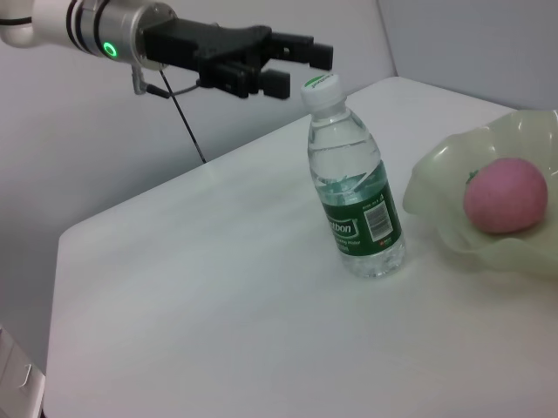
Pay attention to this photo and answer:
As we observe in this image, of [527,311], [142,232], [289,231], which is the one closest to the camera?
[527,311]

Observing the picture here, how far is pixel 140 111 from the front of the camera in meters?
0.82

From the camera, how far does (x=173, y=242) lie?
0.65 m

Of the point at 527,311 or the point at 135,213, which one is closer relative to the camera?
the point at 527,311

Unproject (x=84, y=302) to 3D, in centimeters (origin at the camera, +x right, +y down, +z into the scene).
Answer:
(-22.7, 10.5, 60.2)

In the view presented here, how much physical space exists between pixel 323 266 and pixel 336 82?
18.9 centimetres

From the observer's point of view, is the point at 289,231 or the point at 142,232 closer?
the point at 289,231

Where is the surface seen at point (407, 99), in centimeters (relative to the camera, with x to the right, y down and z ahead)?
(18.1, -16.3, 78.2)

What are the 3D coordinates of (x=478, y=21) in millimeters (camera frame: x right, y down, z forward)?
(231, -226, 637)

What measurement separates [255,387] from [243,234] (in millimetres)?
232

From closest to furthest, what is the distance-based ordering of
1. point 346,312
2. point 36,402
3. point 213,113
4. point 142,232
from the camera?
point 346,312
point 142,232
point 213,113
point 36,402

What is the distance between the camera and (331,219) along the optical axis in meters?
0.45

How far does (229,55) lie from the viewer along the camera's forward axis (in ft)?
1.37

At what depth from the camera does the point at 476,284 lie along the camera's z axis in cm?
41.8

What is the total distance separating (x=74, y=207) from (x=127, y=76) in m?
0.22

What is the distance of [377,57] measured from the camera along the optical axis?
2.885ft

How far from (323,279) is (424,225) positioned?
0.11 metres

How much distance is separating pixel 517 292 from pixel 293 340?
177 millimetres

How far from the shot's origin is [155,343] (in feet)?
1.62

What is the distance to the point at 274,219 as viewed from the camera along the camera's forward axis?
61.7 centimetres

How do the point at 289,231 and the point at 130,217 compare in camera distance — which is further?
the point at 130,217

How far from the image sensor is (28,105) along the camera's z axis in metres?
0.76

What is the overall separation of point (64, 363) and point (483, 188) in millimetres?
418
